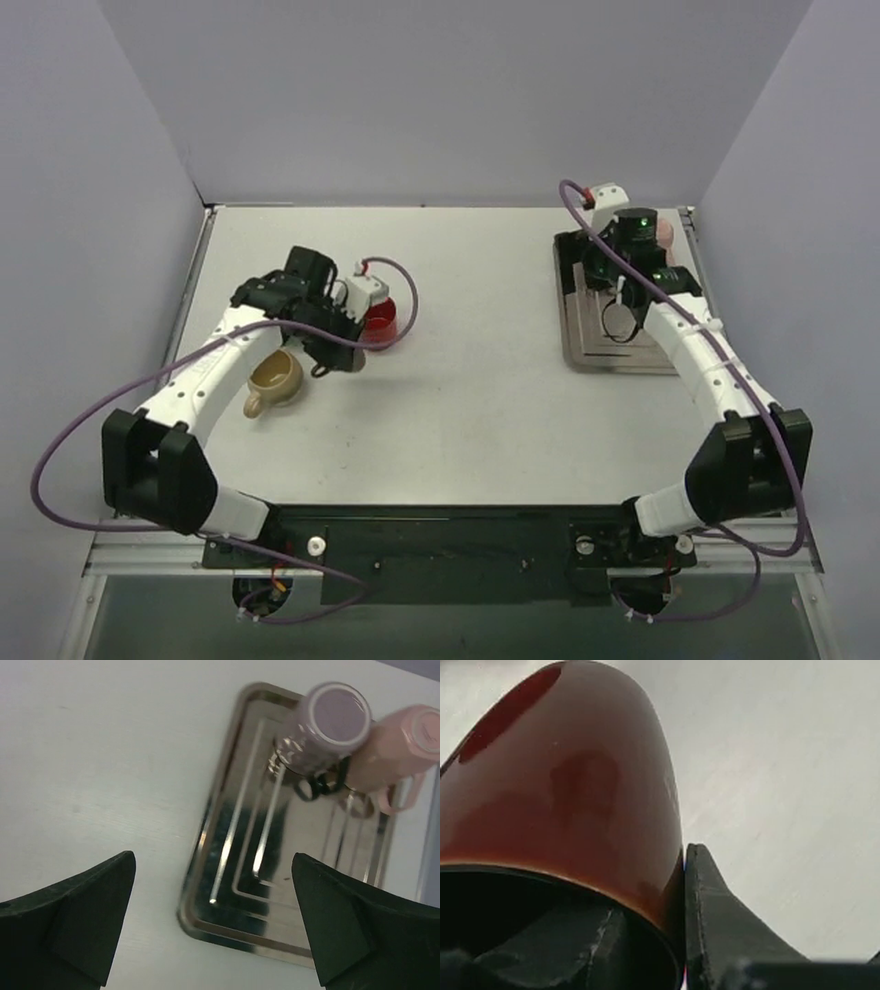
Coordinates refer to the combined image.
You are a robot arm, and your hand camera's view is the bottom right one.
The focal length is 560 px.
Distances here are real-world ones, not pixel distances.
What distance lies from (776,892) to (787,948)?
0.28 m

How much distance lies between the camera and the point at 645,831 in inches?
4.87

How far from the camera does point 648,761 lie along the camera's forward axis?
14.8cm

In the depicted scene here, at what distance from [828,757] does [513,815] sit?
0.867 ft

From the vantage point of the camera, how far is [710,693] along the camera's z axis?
316 millimetres

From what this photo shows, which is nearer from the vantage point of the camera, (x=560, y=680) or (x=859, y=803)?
(x=560, y=680)

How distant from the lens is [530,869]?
9.9 centimetres

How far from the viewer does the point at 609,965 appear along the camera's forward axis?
8.3 cm

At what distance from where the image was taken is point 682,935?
11.8cm

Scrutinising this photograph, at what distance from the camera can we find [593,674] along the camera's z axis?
0.561ft

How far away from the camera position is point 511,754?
0.416ft

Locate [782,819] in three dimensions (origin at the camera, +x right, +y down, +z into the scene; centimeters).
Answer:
(7.6, -0.3, 34.3)

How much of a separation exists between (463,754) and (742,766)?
22.0 centimetres

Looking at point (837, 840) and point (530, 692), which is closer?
point (530, 692)

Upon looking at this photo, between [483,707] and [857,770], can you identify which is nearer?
[483,707]

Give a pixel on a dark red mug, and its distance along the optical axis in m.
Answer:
[566,789], 0.119 m

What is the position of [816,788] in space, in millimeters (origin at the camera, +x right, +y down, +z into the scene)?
(96, -23, 340)

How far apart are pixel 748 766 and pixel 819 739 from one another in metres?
0.05
